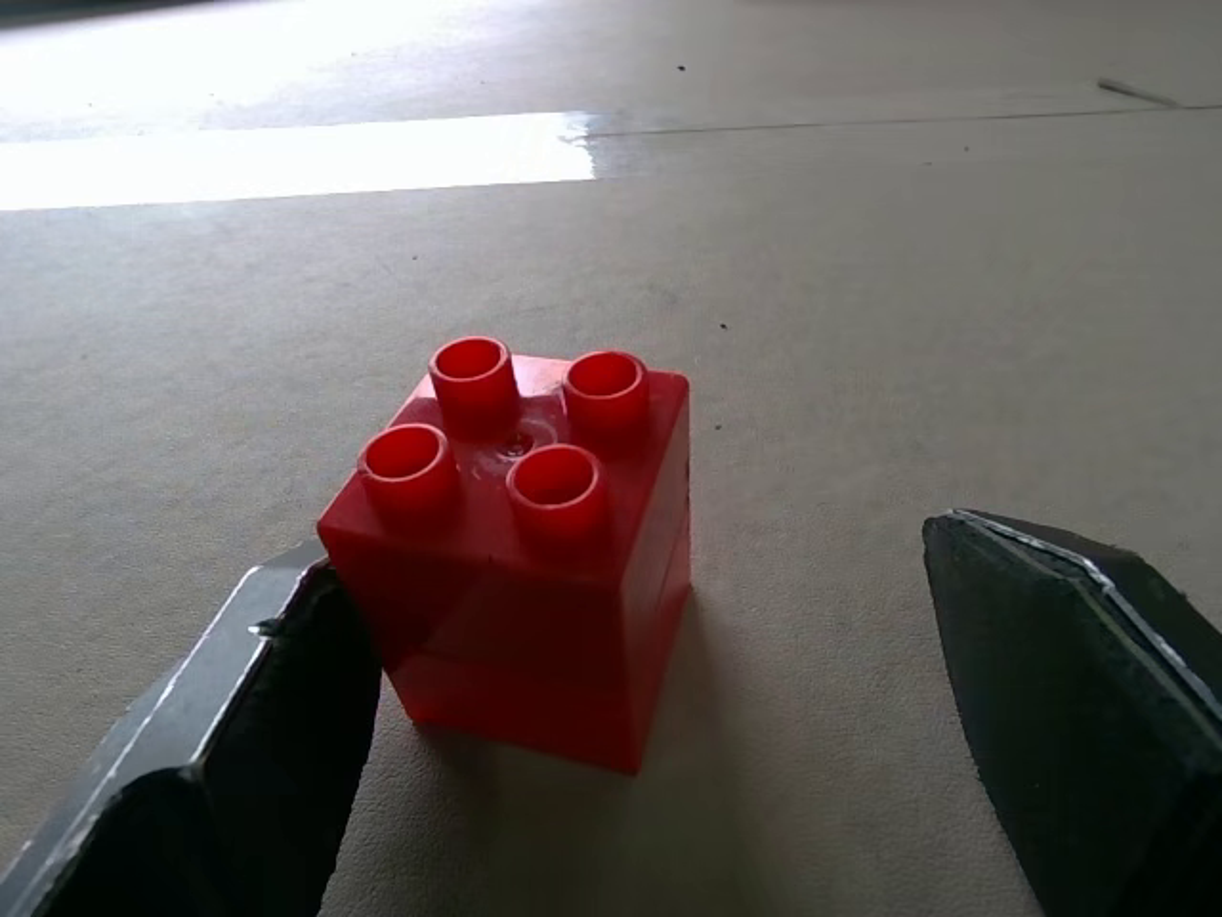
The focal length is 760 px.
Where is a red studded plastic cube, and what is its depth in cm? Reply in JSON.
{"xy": [506, 539], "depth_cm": 7.1}
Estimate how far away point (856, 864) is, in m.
0.081
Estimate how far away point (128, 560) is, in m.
0.120
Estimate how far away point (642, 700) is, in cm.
8.2
